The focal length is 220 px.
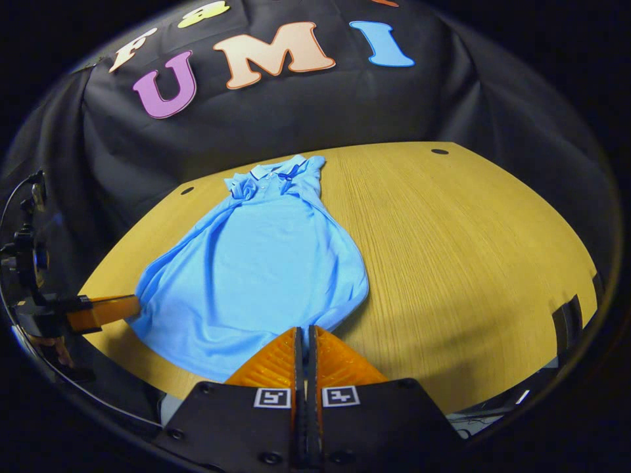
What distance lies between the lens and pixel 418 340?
146 millimetres

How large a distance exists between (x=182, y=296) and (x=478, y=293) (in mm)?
354

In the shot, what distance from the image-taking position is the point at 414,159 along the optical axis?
1.536 ft

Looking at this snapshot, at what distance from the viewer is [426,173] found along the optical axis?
392mm

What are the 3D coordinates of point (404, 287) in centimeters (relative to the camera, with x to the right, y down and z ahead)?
(9.1, 5.8, 19.5)

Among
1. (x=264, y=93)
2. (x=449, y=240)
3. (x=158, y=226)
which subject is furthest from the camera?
(x=264, y=93)

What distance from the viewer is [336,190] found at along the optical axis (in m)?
0.40

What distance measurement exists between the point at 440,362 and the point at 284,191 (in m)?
0.41

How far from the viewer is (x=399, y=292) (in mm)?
192

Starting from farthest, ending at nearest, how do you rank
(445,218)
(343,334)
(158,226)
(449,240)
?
1. (158,226)
2. (445,218)
3. (449,240)
4. (343,334)

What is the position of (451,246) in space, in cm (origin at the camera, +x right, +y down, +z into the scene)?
(17.0, 1.2, 22.2)

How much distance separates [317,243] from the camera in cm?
27.6

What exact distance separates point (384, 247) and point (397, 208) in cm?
10.0

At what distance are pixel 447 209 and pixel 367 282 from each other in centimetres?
20.3

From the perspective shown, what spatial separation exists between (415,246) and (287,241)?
0.17 meters

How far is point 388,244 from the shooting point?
0.25 m

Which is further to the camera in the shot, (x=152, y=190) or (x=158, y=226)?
(x=152, y=190)

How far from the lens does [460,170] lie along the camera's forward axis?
38.3cm

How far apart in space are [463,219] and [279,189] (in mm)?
357

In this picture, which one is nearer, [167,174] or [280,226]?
[280,226]

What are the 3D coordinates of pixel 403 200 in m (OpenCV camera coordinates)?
(0.146, -0.068, 0.324)

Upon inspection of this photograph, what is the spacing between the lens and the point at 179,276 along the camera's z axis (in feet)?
0.86

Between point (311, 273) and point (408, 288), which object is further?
point (311, 273)
